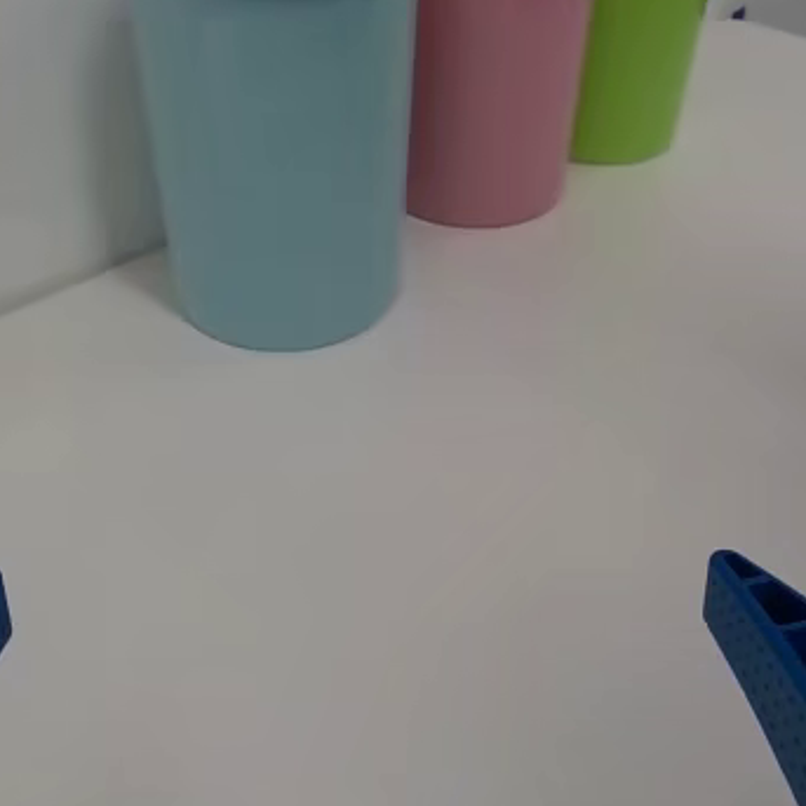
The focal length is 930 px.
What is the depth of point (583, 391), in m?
0.543
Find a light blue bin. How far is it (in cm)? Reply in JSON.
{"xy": [276, 90], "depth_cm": 46.7}
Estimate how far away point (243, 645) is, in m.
0.407
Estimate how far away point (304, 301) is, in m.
0.549
